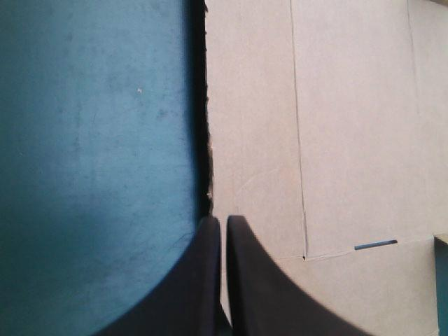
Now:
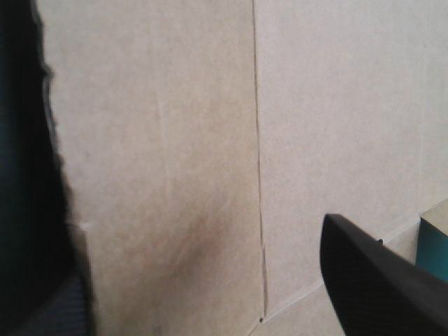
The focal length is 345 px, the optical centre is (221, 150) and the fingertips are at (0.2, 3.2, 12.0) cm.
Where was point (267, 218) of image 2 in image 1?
[306, 195]
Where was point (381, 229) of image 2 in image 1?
[396, 233]
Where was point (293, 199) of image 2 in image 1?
[322, 189]
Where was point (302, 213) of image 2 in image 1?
[330, 200]
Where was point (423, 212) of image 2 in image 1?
[437, 233]
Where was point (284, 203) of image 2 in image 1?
[317, 189]
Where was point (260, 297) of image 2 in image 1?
[303, 243]
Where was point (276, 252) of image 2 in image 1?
[313, 218]
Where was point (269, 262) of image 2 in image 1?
[308, 222]
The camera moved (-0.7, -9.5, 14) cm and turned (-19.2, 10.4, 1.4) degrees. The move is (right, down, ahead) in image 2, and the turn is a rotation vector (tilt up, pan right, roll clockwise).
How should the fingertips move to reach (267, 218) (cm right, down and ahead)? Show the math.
Match in image 1: (306, 195)
Lens distortion: small
Without the rotation = (306, 195) rotated by (19.2, -10.4, -1.4) degrees = (242, 77)
Shift in y = 77 - 218 = -141 px
Pixels from centre = 77 - 150 = -73 px
Depth = (focal length * move down - pixels from centre * move ahead) / shift = (345 * (-9.5) - (-73) * 14) / (-141) = (-3277.5 - (-1022)) / (-141) = -2255.5 / (-141) = 16.0 cm
Right of the camera = (x - centre x) * depth / focal length = (267 - 221) * 16.0 / 345 = 2.1 cm
Down from the camera = (y - centre y) * depth / focal length = (218 - 150) * 16.0 / 345 = 3.2 cm
Offset = (right, down, depth) - fingertips = (2.1, 3.2, 16.0) - (0.2, 3.2, 12.0) = (1.9, 0.0, 4.0) cm
Between the fingers? no
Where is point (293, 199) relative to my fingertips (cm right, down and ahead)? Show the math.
Match in image 1: (322, 189)
Lens distortion: small
Without the rotation = (322, 189) rotated by (19.2, -10.4, -1.4) degrees = (257, 71)
Shift in y = 71 - 199 = -128 px
Pixels from centre = 71 - 150 = -79 px
Depth = (focal length * move down - pixels from centre * move ahead) / shift = (345 * (-9.5) - (-79) * 14) / (-128) = (-3277.5 - (-1106)) / (-128) = -2171.5 / (-128) = 17.0 cm
Right of the camera = (x - centre x) * depth / focal length = (293 - 221) * 17.0 / 345 = 3.5 cm
Down from the camera = (y - centre y) * depth / focal length = (199 - 150) * 17.0 / 345 = 2.4 cm
Offset = (right, down, depth) - fingertips = (3.5, 2.4, 17.0) - (0.2, 3.2, 12.0) = (3.3, -0.8, 5.0) cm
Between the fingers? no
